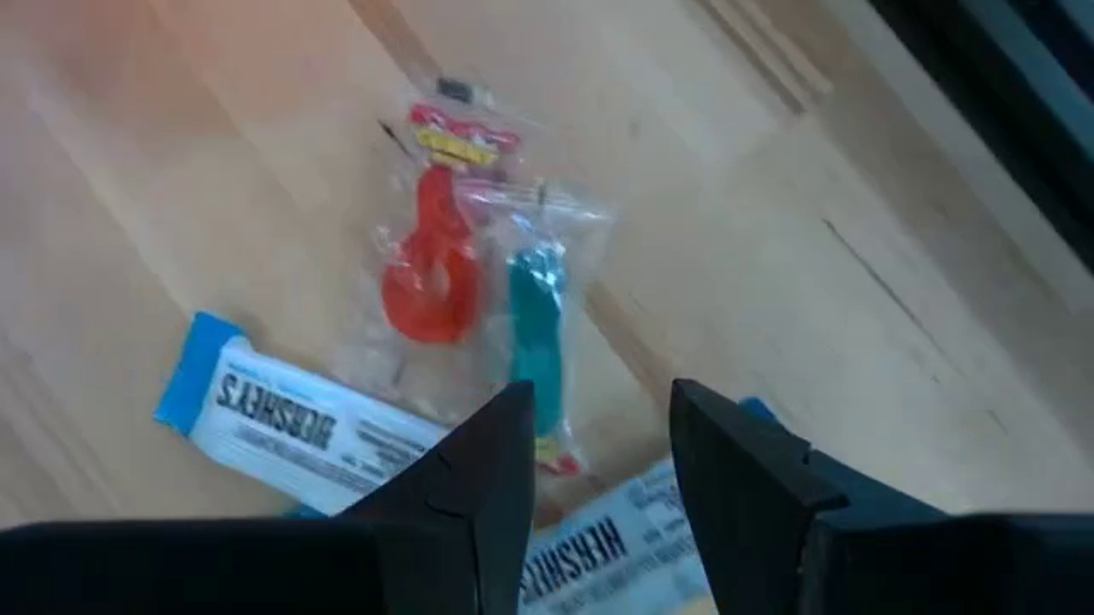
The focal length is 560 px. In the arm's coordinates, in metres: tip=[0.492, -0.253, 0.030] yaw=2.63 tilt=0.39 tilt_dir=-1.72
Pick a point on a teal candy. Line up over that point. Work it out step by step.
Teal candy: pixel (537, 274)
Going straight down, the gripper lands at: (618, 383)
Error right in the picture ≈ -0.018 m
Error up in the picture ≈ 0.026 m
Picture right, in the arm's axes = (cos(yaw), sin(yaw)) = (cos(2.63), sin(2.63)) = (-0.872, 0.490)
Picture up, in the arm's axes = (-sin(yaw), cos(yaw)) = (-0.490, -0.872)
Move = error right × picture right + error up × picture up = -0.018 × (-0.872, 0.490) + 0.026 × (-0.490, -0.872) = (0.003, -0.031) m
New position = tip + move = (0.492, -0.253) + (0.003, -0.031) = (0.495, -0.284) m
Distance to move = √(0.003² + (-0.031)²) = 0.031 m
Already lined up (within 0.02 m)? 0.031 ≥ 0.02, so no
